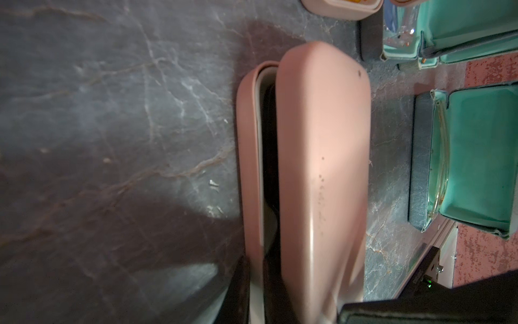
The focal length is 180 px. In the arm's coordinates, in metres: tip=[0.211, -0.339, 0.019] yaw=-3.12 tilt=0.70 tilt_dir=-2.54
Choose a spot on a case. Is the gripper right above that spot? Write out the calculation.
Case: pixel (464, 145)
Spot straight below the gripper: (257, 263)
Gap right in the picture: about 0.303 m
Gap up in the picture: about 0.052 m
Picture right, in the arm's axes = (cos(yaw), sin(yaw)) = (cos(-3.12), sin(-3.12)) = (-1.000, -0.022)
Picture up, in the arm's axes = (-sin(yaw), cos(yaw)) = (0.022, -1.000)
Move = gap right * picture right + gap up * picture up = 0.303 * (-1.000, -0.022) + 0.052 * (0.022, -1.000) = (-0.302, -0.059) m
Goal = tip + move = (0.211, -0.339) + (-0.302, -0.059) = (-0.091, -0.398) m
Length of the move = sqrt((-0.302)^2 + (-0.059)^2) = 0.308 m
Lined up (within 0.02 m)? 0.308 >= 0.02, so no
